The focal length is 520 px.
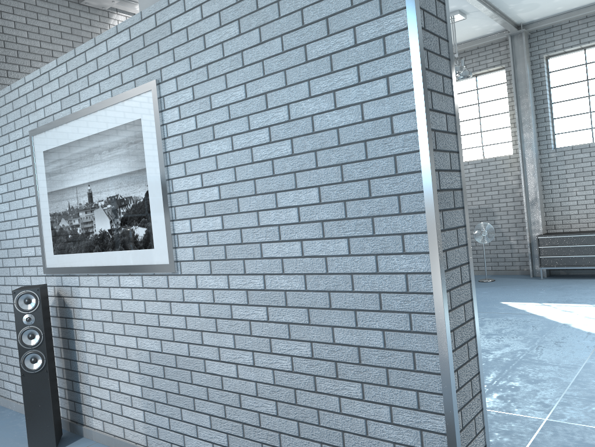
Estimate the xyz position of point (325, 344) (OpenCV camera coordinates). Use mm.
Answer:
(114, 502, 2134)

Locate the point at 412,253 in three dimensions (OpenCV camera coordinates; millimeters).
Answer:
(413, 108, 1855)

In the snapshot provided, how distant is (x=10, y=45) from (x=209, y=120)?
375 cm

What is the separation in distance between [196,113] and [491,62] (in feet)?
24.8

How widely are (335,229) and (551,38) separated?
304 inches

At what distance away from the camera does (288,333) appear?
2.26m

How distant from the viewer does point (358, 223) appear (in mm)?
1990

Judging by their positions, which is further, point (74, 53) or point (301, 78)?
point (74, 53)

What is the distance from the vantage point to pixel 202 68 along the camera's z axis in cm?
248

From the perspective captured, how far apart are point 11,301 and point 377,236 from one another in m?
3.35

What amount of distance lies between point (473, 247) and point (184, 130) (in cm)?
754

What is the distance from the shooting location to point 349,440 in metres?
2.09

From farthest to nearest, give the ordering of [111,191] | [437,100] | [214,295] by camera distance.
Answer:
1. [111,191]
2. [214,295]
3. [437,100]

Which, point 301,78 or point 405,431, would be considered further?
point 301,78

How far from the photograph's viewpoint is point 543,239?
789 centimetres

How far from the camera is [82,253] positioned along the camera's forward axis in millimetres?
3282

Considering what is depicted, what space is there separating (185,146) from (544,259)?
6925 mm

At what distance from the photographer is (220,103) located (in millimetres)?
2421

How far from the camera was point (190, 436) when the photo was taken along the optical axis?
9.00 feet

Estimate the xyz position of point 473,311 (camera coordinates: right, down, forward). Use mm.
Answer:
(684, 340, 2005)

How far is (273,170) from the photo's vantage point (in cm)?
224

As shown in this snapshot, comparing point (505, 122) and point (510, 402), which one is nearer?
point (510, 402)

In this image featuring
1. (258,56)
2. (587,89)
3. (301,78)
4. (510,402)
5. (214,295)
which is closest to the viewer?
(301,78)
